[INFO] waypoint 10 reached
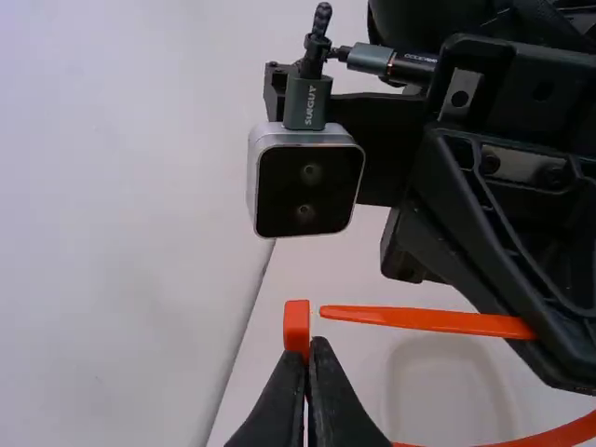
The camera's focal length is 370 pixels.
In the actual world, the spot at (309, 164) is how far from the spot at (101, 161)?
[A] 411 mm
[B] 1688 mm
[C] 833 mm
A
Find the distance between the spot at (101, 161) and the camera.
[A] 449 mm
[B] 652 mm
A
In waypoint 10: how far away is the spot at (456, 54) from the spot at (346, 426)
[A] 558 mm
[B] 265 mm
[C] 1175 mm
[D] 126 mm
D
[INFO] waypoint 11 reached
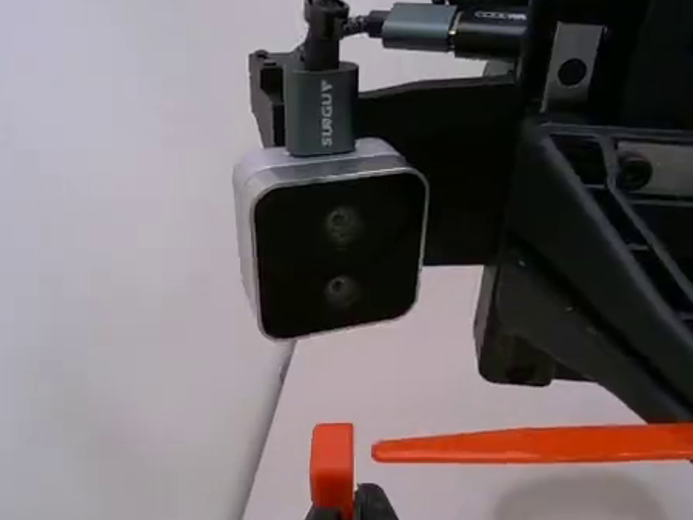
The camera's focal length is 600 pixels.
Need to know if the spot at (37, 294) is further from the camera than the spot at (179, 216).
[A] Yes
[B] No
B
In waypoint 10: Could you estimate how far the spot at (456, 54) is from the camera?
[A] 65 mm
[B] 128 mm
B
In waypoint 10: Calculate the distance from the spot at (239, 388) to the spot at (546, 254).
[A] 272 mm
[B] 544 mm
B
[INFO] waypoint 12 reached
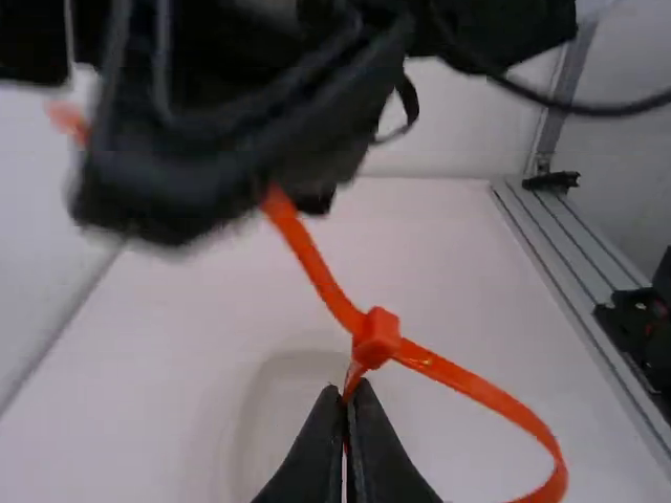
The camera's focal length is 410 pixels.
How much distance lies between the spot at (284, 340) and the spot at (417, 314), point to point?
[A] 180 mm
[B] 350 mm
A
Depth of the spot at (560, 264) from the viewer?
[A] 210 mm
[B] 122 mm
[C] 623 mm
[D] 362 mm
C
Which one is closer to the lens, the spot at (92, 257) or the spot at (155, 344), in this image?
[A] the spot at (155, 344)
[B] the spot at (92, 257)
A
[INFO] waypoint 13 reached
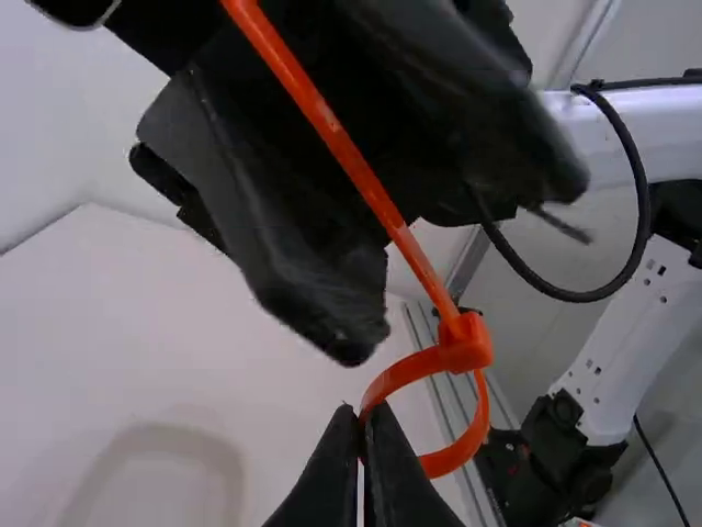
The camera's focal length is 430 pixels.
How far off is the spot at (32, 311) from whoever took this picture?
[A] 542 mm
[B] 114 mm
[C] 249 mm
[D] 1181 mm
A
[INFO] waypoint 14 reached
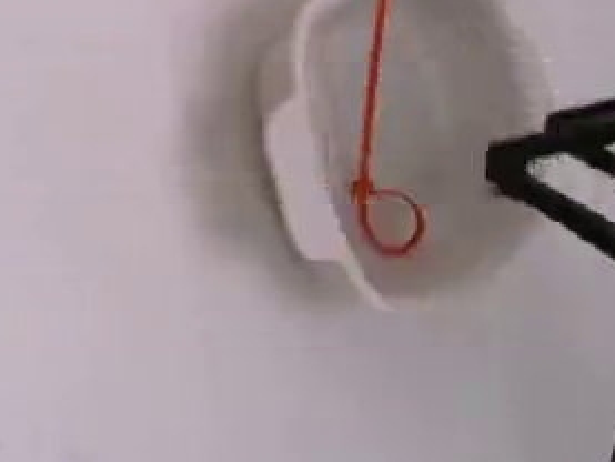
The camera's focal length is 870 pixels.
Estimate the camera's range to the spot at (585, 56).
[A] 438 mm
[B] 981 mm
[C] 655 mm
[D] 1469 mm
C
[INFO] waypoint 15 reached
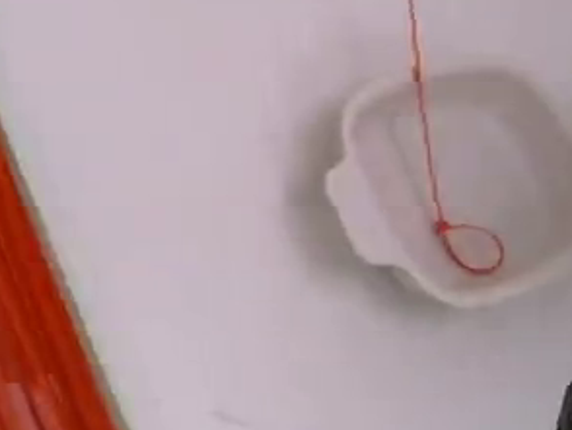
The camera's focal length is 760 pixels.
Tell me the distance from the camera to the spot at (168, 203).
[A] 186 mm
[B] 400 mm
B
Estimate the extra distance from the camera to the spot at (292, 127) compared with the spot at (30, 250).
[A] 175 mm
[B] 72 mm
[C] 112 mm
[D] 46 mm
C
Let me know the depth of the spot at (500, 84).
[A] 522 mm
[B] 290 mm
A
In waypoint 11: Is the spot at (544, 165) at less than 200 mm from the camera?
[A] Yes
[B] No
A
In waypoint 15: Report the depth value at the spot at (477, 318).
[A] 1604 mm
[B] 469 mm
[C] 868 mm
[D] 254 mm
B
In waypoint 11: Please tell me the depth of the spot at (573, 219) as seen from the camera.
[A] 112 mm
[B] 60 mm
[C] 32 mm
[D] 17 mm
A
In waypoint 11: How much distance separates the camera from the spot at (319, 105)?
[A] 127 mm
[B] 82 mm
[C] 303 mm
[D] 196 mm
A
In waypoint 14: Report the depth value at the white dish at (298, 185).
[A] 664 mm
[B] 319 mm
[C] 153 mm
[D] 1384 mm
B
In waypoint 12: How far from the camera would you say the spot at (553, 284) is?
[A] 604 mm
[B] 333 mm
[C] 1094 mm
A
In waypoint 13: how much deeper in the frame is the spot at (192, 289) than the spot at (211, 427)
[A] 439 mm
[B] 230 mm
B
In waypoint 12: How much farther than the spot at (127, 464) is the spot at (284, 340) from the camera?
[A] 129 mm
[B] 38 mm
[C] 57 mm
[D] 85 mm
A
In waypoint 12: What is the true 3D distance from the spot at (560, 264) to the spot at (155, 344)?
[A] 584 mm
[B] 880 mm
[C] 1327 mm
A
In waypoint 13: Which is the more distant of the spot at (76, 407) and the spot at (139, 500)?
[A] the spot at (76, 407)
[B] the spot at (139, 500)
A
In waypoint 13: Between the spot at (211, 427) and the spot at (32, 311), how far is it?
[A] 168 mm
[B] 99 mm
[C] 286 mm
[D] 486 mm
C
